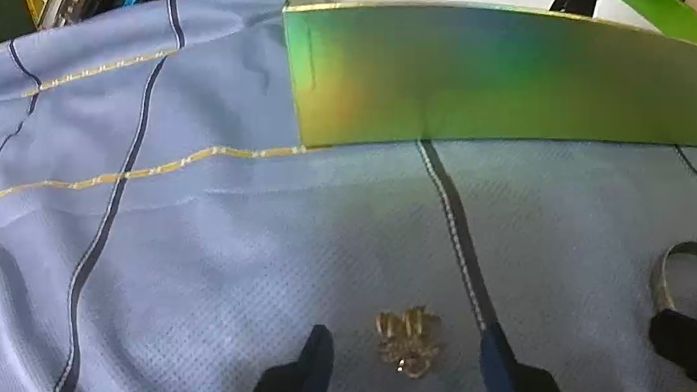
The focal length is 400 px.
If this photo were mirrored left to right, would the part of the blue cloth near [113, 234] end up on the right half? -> yes
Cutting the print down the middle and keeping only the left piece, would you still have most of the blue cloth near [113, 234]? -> yes
